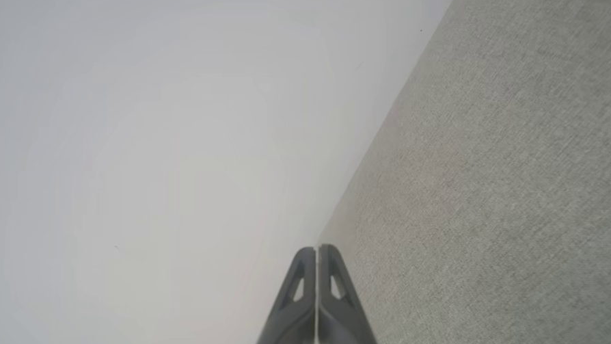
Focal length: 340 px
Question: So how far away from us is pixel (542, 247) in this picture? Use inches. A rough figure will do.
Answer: 6 in.

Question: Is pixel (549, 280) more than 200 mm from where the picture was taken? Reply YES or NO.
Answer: NO

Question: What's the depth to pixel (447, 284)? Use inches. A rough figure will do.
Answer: Pixel (447, 284) sits about 8 in away.

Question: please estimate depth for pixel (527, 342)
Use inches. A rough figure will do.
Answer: Somewhere near 6 in.

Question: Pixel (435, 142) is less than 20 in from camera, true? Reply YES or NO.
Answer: YES

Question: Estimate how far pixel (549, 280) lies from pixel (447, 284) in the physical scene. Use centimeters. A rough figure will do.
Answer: Looks like 6 cm.

